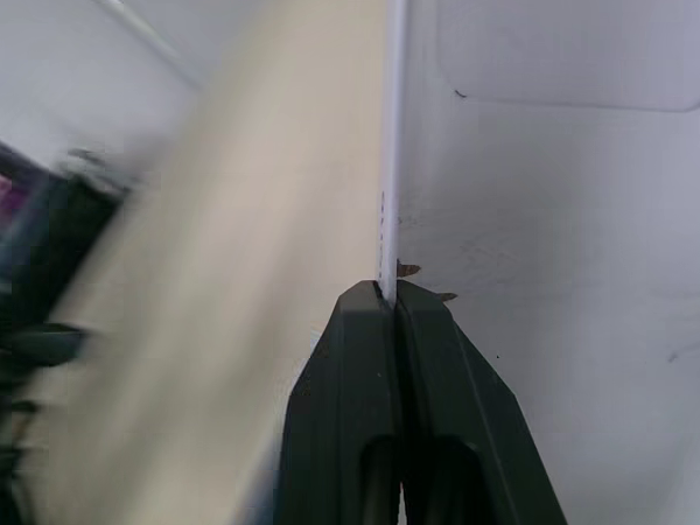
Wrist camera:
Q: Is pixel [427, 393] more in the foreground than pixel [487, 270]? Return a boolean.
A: True
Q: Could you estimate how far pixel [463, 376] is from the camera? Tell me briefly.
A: Estimated at 2.5 inches.
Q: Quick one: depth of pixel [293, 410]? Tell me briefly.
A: I'd say 2.5 inches.
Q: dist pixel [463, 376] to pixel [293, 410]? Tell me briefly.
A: 1.0 inches or so.
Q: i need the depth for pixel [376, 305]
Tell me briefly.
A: Depth: 3.2 inches.
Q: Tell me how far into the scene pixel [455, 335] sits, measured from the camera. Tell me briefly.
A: Roughly 2.8 inches from the viewpoint.
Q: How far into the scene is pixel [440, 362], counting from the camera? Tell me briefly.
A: Pixel [440, 362] sits about 2.6 inches away.
